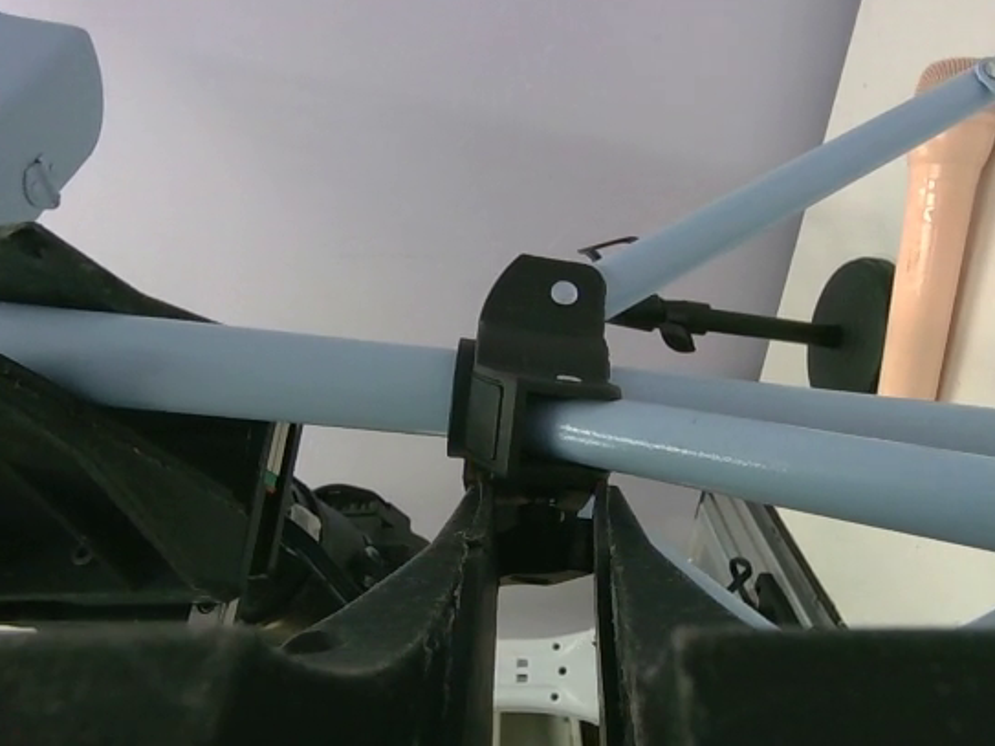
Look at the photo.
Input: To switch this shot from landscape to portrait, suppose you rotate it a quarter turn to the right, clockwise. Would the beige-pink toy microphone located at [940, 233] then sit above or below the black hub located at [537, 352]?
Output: below
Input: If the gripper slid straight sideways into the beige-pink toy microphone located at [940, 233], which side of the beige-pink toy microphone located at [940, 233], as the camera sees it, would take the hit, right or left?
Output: left
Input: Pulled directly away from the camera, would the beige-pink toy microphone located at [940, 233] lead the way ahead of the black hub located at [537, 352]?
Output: yes
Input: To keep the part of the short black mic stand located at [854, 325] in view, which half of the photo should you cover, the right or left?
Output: left
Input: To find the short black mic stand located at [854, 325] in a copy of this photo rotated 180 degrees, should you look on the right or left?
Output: left
